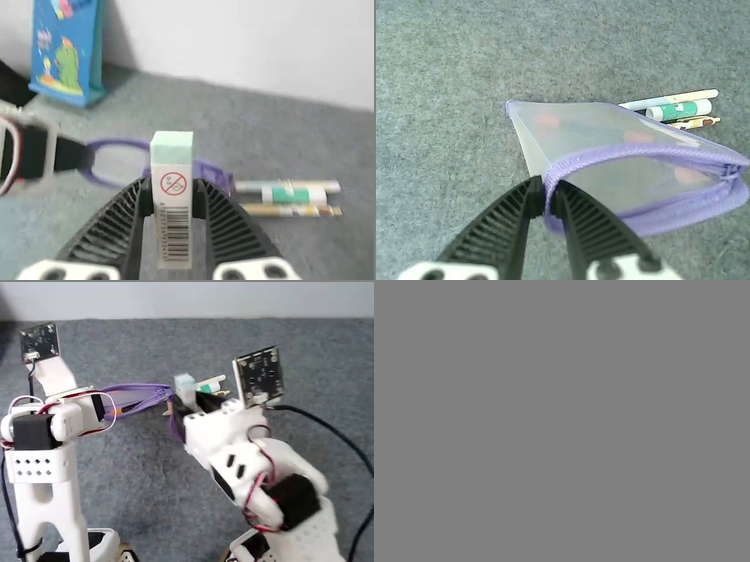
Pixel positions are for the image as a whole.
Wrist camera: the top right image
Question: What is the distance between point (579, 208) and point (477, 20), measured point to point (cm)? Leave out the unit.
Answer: 30.3

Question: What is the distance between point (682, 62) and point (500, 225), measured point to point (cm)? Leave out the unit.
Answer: 35.6

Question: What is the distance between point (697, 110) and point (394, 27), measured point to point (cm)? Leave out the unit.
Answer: 38.0

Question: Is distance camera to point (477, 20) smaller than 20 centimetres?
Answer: no

